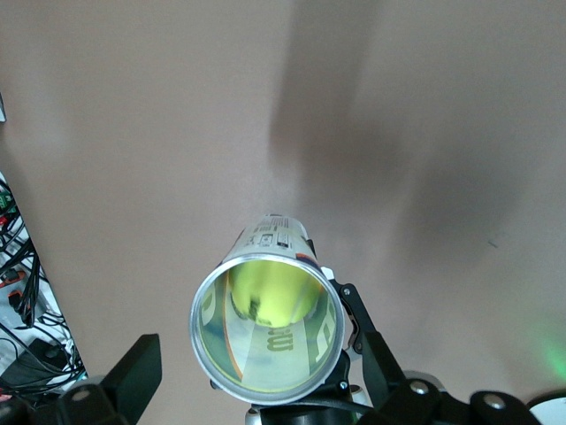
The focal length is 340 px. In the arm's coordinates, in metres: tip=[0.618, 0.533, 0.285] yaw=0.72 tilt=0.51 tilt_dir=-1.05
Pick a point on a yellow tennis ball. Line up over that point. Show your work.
Yellow tennis ball: at (270, 291)
Going straight down, the gripper lands at: (279, 242)
Offset right in the picture ≈ -0.007 m
Offset up in the picture ≈ -0.049 m
Picture right, in the arm's axes = (cos(yaw), sin(yaw)) = (cos(0.72), sin(0.72)) = (0.752, 0.659)
Picture up, in the arm's axes = (-sin(yaw), cos(yaw)) = (-0.659, 0.752)
Move = offset right · picture right + offset up · picture up = -0.007 · (0.752, 0.659) + (-0.049) · (-0.659, 0.752) = (0.027, -0.041) m
New position = tip + move = (0.618, 0.533) + (0.027, -0.041) = (0.645, 0.492) m
Length of the move = √(0.027² + (-0.041)²) = 0.049 m
Lined up before moving (within 0.02 m)? 0.049 ≥ 0.02, so no
